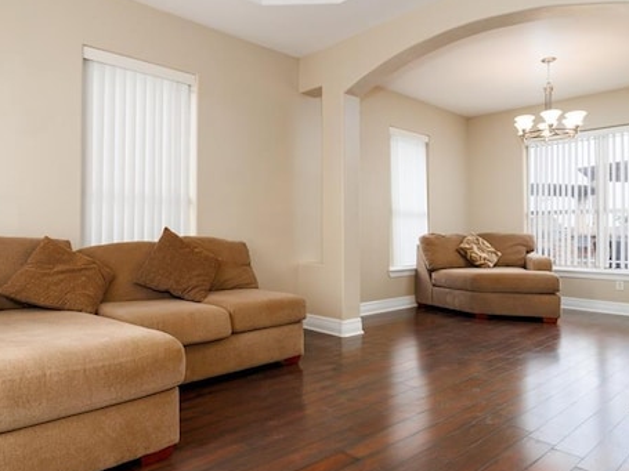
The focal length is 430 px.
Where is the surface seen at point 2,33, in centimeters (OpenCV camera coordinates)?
(-211, -136, 287)

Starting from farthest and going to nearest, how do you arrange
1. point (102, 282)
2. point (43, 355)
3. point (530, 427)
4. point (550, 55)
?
1. point (550, 55)
2. point (102, 282)
3. point (530, 427)
4. point (43, 355)

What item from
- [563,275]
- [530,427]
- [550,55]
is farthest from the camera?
[563,275]

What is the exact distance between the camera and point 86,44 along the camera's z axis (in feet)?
10.7

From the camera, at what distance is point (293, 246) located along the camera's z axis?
4701 mm

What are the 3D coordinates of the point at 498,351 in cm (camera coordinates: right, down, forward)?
(156, 99, 369)

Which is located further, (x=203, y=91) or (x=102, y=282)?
(x=203, y=91)

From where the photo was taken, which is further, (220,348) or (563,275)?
(563,275)

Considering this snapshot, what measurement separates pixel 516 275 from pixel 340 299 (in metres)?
2.23

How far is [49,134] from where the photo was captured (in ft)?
10.0

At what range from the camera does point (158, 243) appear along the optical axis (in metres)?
3.21

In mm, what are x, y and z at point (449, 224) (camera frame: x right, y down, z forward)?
(2147, -171, 6909)

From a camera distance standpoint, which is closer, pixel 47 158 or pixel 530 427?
pixel 530 427

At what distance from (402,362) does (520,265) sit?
3.44 meters

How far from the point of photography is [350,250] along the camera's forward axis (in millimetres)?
4302

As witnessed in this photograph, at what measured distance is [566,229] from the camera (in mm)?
6356

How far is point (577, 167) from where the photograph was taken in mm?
6272

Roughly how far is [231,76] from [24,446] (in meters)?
3.57

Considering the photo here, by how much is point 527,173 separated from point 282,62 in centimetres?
426

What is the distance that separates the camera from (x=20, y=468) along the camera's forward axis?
1417 mm

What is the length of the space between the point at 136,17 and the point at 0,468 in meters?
3.39

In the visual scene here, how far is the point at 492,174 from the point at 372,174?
2499 mm

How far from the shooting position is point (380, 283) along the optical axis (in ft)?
18.6
